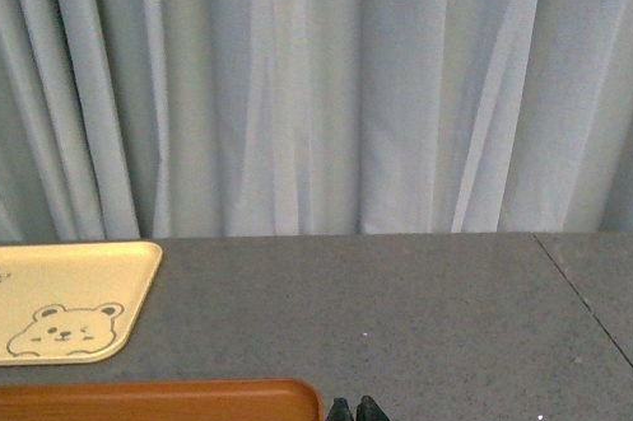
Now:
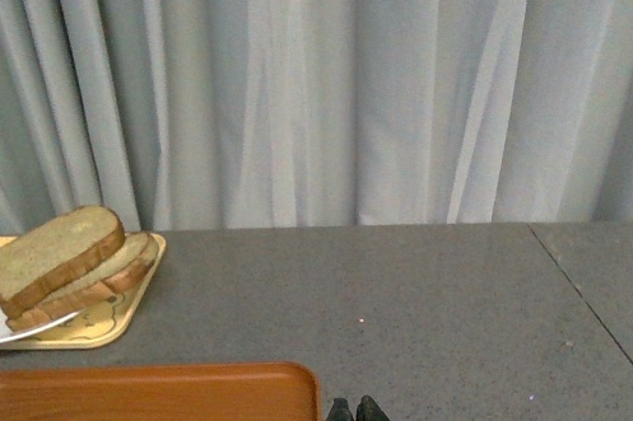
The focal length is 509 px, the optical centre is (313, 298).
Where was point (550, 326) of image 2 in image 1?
[558, 341]
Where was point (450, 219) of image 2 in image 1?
[454, 228]
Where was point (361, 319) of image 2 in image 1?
[364, 333]
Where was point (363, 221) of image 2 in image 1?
[367, 230]
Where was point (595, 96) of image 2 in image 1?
[604, 105]
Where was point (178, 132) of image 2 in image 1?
[179, 139]
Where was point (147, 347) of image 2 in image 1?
[145, 361]
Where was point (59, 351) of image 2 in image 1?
[56, 366]
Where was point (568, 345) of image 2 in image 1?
[577, 361]
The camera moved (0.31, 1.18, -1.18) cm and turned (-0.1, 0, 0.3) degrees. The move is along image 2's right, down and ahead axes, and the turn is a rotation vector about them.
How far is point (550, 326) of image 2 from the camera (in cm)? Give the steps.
Match in image 1: (558, 341)
Lens distortion: small
Corrected for the turn = (558, 341) rotated by (0.1, 0, -0.3) degrees = (558, 339)
Disparity in y = 339 − 326 = 13 px
Pixels from centre = 339 − 298 = 41 px
Depth = (focal length × move down − pixels from centre × move ahead) ÷ disparity = (509 × 1.18 − 41 × (-1.18)) ÷ 13 = (600.62 − (-48.38)) ÷ 13 = 649 ÷ 13 = 49.9 cm
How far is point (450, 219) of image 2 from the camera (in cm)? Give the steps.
Match in image 1: (454, 228)
Lens distortion: small
Corrected for the turn = (454, 228) rotated by (0.1, 0, -0.3) degrees = (454, 226)
Disparity in y = 226 − 219 = 7 px, too small to triangulate
Estimated depth ≈ 67.9 cm
